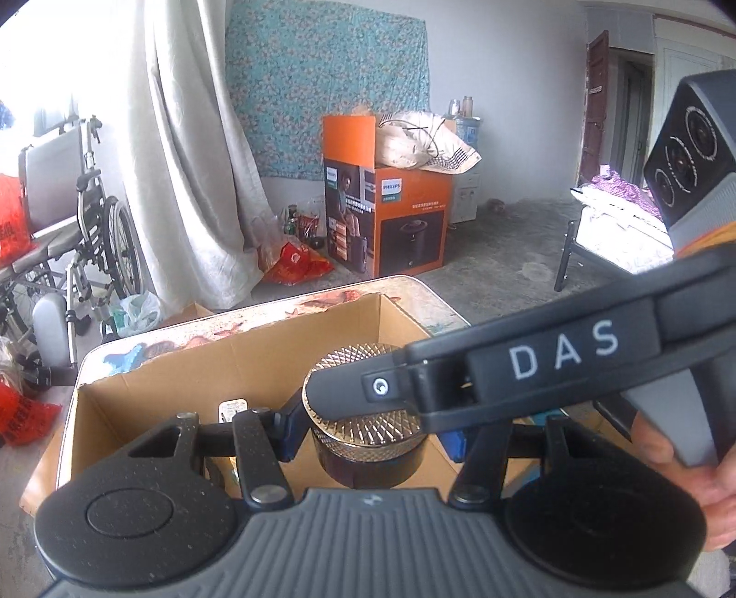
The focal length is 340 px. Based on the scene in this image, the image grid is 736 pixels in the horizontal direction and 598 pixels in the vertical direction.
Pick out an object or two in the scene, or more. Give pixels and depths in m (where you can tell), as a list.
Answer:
- white charger plug (232, 410)
- gold patterned lid (368, 428): 0.109 m
- open cardboard box (258, 354): 0.313 m
- bed (617, 221): 1.088 m

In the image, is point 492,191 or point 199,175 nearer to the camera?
point 199,175

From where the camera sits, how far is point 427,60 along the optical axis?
5.569 feet

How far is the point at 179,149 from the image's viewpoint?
91.2 centimetres

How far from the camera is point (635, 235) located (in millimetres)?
1026

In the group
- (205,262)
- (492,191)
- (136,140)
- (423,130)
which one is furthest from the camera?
(492,191)

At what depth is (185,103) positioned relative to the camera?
82.0 centimetres

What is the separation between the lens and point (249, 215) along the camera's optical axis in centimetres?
132.2

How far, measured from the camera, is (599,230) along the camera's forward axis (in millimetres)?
1183

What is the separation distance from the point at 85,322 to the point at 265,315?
1.349m

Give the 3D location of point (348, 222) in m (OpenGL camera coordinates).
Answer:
(-0.095, 0.409, -1.507)

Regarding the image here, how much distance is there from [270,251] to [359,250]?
399 mm

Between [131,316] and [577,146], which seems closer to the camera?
[131,316]

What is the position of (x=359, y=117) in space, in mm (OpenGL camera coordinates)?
(-41, 761, -1177)

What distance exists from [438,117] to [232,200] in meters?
0.952

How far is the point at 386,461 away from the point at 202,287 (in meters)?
1.327

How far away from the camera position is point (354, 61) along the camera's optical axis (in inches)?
61.05

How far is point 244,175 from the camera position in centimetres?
116.0
